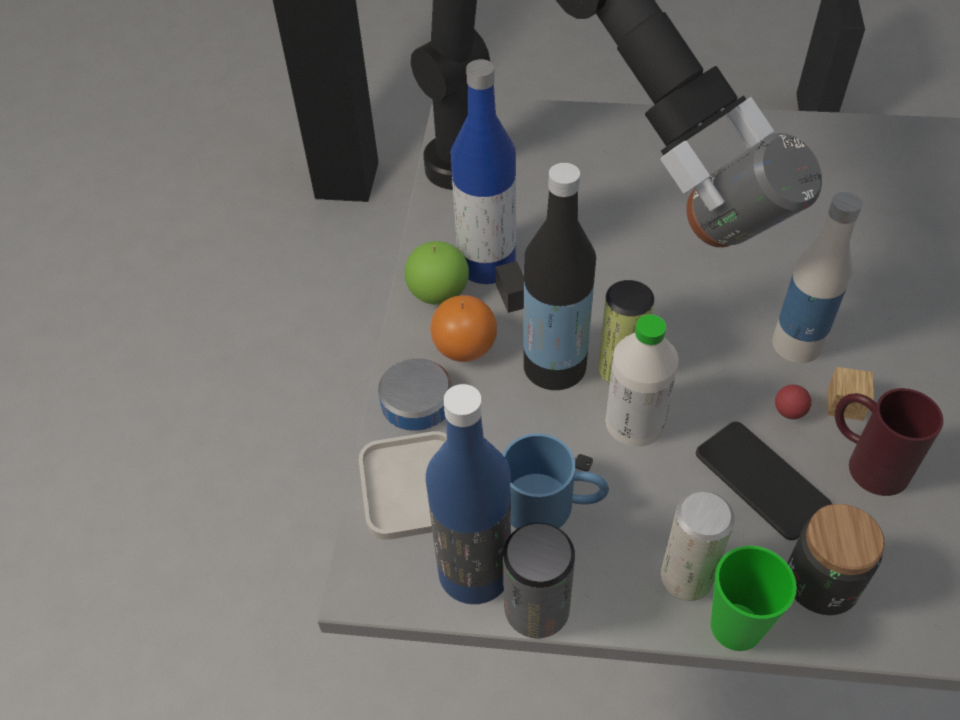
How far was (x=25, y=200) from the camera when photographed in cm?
257.1

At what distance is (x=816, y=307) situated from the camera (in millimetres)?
1105

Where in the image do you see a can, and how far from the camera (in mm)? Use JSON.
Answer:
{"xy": [538, 579], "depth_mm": 887}

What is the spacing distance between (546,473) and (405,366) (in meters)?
0.208

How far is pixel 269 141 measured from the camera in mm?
2691

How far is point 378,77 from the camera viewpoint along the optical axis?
2856 mm

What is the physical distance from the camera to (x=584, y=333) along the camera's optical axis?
1.107 metres

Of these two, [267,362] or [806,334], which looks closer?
[806,334]

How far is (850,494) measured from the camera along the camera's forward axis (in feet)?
3.512

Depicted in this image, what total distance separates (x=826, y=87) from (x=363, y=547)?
1897 mm

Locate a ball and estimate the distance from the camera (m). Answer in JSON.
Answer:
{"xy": [793, 401], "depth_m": 1.105}

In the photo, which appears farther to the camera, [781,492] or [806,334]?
[806,334]

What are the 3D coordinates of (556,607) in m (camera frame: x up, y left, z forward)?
(-0.232, -0.072, 0.929)

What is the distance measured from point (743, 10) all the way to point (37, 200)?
210.2 centimetres

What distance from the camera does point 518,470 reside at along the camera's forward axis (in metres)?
1.077

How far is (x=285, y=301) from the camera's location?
2.325 meters

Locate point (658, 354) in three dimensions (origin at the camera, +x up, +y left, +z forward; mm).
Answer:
(6, -183, 1014)

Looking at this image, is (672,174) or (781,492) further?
(781,492)

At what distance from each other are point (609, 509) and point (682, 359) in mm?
229
